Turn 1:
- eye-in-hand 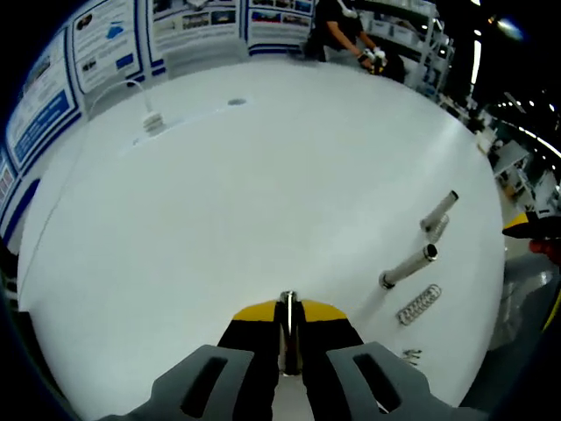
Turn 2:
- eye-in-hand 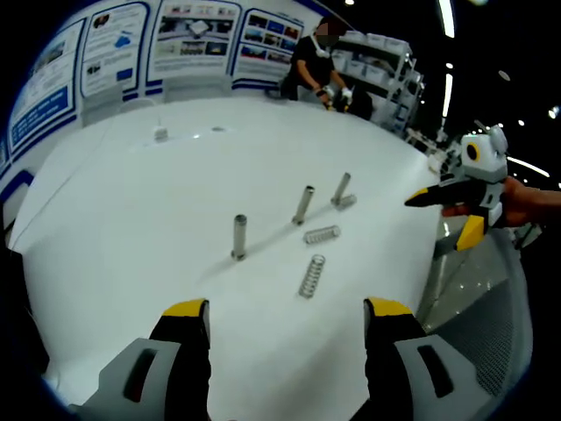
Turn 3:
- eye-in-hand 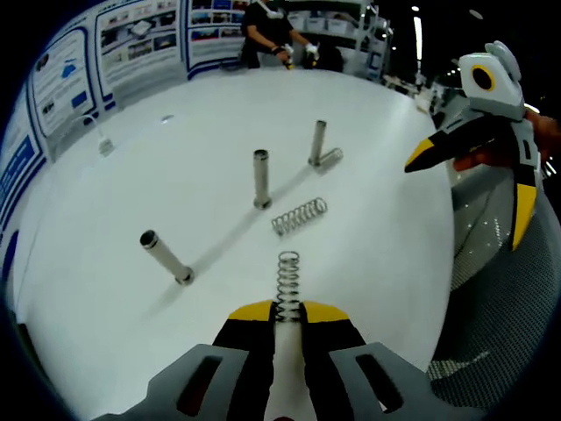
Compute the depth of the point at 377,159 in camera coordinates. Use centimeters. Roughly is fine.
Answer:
About 26 cm
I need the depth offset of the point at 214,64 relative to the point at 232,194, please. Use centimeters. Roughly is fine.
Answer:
About 145 cm
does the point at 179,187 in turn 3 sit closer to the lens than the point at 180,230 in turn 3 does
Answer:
Nope
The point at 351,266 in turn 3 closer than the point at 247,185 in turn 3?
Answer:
Yep
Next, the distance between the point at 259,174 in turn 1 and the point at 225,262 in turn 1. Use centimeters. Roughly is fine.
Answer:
About 10 cm
